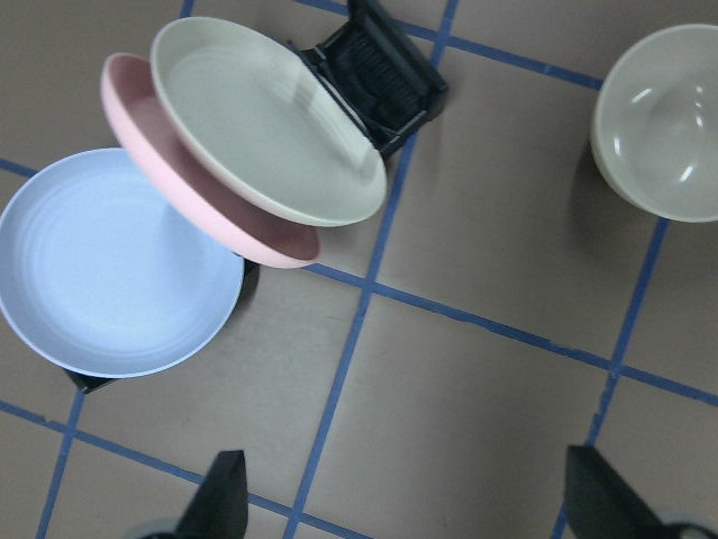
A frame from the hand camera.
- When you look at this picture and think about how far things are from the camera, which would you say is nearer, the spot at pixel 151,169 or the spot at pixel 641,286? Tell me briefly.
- Going with the spot at pixel 151,169.
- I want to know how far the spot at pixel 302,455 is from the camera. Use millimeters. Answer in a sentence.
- Its depth is about 514 mm.
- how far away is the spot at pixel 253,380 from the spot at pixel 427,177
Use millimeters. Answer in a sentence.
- It comes to 256 mm.
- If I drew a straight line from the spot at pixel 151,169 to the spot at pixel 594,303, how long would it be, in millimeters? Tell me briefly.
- Around 393 mm, point to point.
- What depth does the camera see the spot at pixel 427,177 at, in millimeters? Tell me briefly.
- Maybe 483 mm.
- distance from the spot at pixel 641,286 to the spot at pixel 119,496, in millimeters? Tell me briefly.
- Roughly 547 mm.
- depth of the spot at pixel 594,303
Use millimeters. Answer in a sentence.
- The spot at pixel 594,303 sits about 483 mm away.
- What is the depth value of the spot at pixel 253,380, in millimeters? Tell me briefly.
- Maybe 512 mm.
